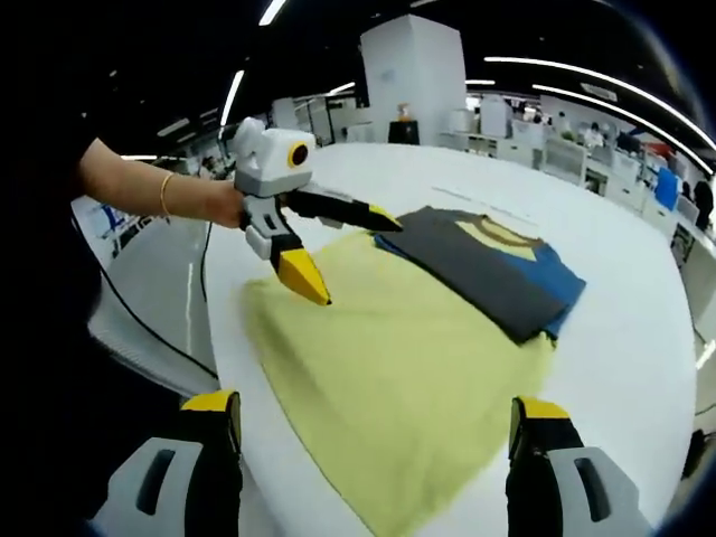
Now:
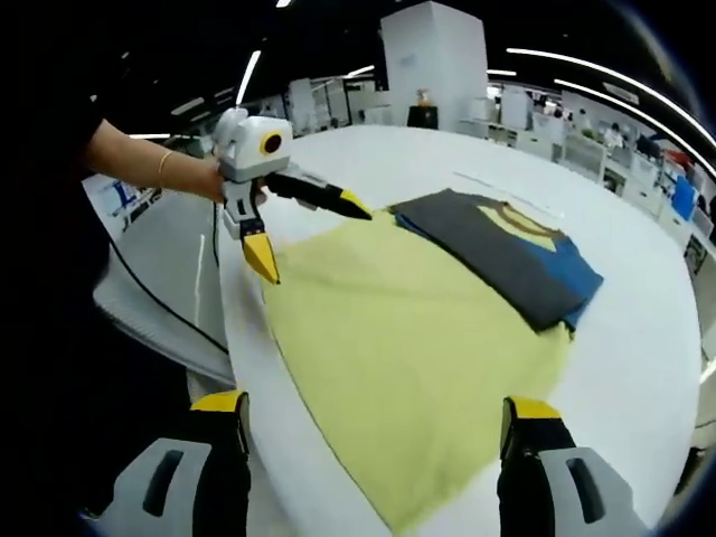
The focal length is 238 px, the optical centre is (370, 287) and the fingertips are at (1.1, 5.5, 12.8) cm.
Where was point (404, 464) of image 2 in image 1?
[390, 478]
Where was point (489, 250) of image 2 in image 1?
[467, 265]
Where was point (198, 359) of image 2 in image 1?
[190, 387]
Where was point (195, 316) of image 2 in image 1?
[187, 342]
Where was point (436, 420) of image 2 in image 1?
[420, 435]
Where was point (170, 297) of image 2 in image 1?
[160, 324]
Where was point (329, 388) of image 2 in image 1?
[314, 409]
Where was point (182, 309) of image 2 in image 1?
[173, 336]
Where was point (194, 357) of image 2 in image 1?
[186, 385]
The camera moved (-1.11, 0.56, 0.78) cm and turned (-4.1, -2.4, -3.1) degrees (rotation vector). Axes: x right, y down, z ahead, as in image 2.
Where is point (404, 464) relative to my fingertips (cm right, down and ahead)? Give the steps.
Match in image 1: (390, 478)
Lens distortion: too large to triangulate
Estimated depth ≈ 13.1 cm
Right of the camera ≈ 2.3 cm
Down from the camera ≈ 12.3 cm
Offset = (right, down, depth) − fingertips = (2.3, 12.3, 13.1) − (1.1, 5.5, 12.8) = (1.2, 6.8, 0.3) cm
Between the fingers? no
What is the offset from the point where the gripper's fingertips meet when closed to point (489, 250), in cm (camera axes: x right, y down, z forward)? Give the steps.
Match in image 1: (467, 265)
Lens distortion: small
Without the rotation = (467, 265) rotated by (4.1, 2.4, 3.1) degrees = (481, 253)
Shift in x = 481 − 489 = -8 px, too small to triangulate
Estimated depth ≈ 28.0 cm
Right of the camera ≈ 15.4 cm
Down from the camera ≈ -4.9 cm
Offset = (right, down, depth) − fingertips = (15.4, -4.9, 28.0) − (1.1, 5.5, 12.8) = (14.3, -10.4, 15.2) cm
Between the fingers? no
